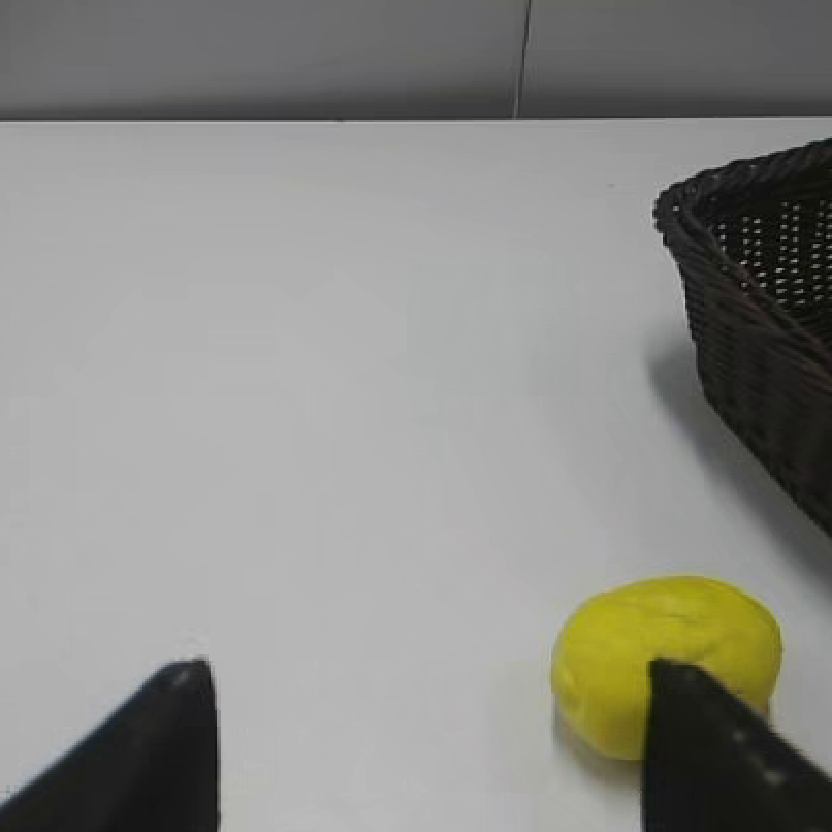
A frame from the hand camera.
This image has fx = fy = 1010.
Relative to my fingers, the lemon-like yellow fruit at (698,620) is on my right.
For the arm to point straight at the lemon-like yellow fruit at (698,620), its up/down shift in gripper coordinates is 10.2 cm down.
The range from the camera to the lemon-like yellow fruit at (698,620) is 35.4 cm.
